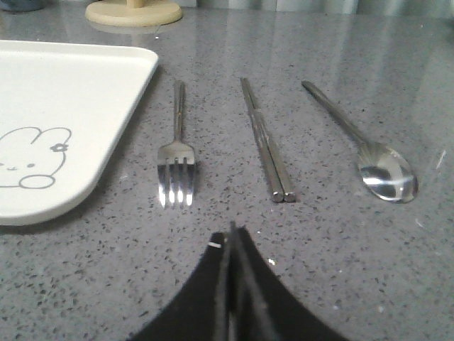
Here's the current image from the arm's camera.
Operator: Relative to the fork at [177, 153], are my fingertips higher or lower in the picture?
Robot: The fingertips are lower in the picture.
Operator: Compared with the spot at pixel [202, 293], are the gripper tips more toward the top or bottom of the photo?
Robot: The gripper tips are nearer the top of the photo than the spot at pixel [202, 293].
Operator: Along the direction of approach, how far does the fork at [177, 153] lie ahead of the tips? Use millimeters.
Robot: The fork at [177, 153]: 117 millimeters.
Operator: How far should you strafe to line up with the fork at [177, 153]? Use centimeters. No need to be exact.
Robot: 3 centimeters left.
